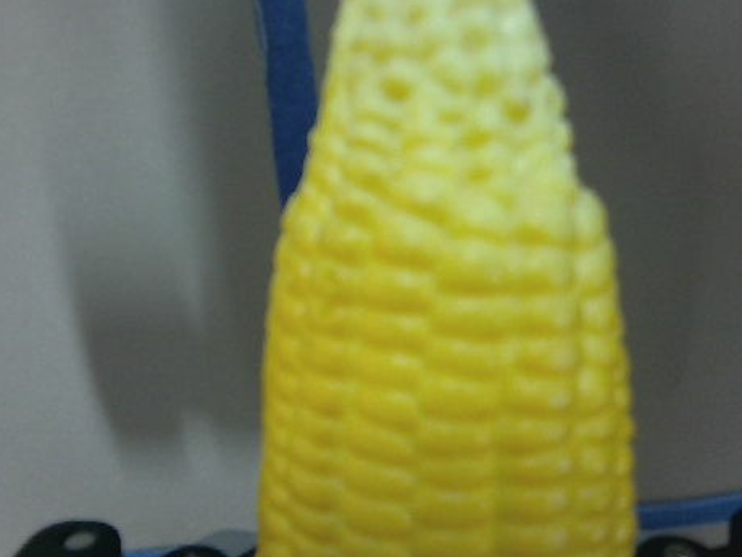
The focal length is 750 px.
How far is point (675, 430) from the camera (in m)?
0.167
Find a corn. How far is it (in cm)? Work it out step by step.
Position in the image: (447, 438)
Endpoints: (283, 230), (605, 230)
Apparent size = 605 - 283 = 322 px
Real size ~ 4.4 cm
Depth = focal length * real size / apparent size = 750 * 4.4 / 322 = 10.2 cm
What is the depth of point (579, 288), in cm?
9.8
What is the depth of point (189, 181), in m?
0.154
